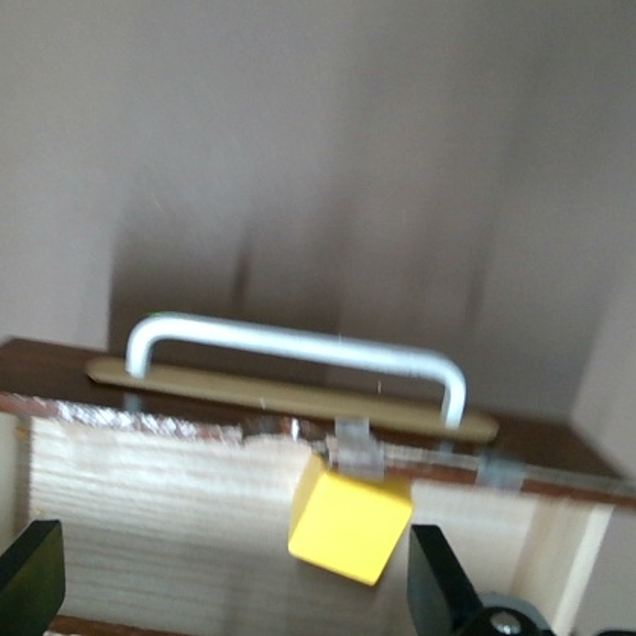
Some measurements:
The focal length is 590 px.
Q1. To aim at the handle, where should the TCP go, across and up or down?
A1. Right 7.3 centimetres and up 2.9 centimetres.

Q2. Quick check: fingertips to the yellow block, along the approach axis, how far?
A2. About 11.2 centimetres.

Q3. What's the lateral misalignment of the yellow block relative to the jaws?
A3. Right 4.5 centimetres.

